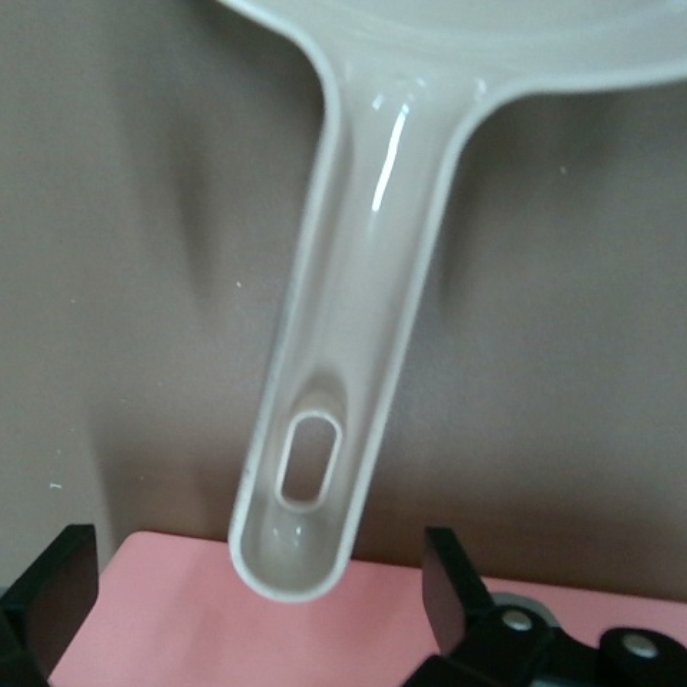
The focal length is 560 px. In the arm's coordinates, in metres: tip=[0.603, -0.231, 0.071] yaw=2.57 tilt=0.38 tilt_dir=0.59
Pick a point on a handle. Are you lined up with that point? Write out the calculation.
Handle: pixel (335, 415)
Where the gripper would land: (298, 418)
Gap right in the picture ≈ 0.021 m
Gap up in the picture ≈ 0.050 m
Picture right, in the arm's axes = (cos(yaw), sin(yaw)) = (cos(2.57), sin(2.57)) = (-0.841, 0.541)
Picture up, in the arm's axes = (-sin(yaw), cos(yaw)) = (-0.541, -0.841)
Move = gap right · picture right + gap up · picture up = 0.021 · (-0.841, 0.541) + 0.050 · (-0.541, -0.841) = (-0.045, -0.031) m
Target = tip + move = (0.603, -0.231) + (-0.045, -0.031) = (0.558, -0.262) m
Length of the move = √((-0.045)² + (-0.031)²) = 0.055 m
Lined up (within 0.02 m)? 0.055 ≥ 0.02, so no
